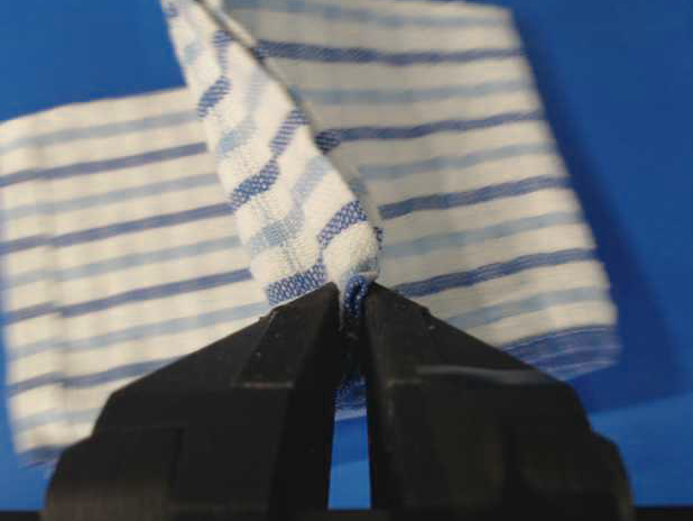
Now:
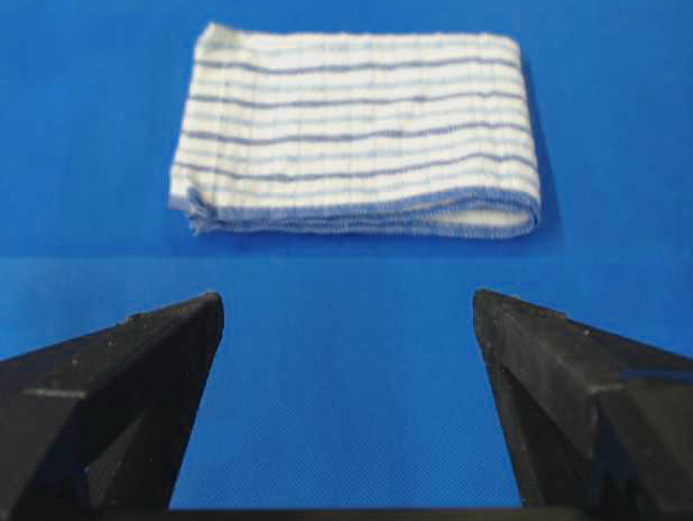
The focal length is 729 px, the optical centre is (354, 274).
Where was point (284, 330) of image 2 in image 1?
out of view
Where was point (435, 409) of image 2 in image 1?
out of view
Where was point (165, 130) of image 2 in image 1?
out of view
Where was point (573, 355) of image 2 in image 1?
on the gripper
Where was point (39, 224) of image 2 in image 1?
out of view
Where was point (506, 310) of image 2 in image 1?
on the gripper
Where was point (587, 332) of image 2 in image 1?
on the gripper
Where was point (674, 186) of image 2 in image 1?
out of view
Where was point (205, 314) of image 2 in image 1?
on the gripper
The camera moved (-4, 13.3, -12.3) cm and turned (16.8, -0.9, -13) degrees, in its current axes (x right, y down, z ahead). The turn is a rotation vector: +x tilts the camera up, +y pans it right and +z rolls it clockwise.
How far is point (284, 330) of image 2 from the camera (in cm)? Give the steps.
Same point in image 1: out of view, so can't triangulate
Depth by eye ≈ 31.3 cm
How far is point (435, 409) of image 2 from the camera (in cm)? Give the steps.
Same point in image 1: out of view, so can't triangulate
Depth by eye ≈ 29.1 cm
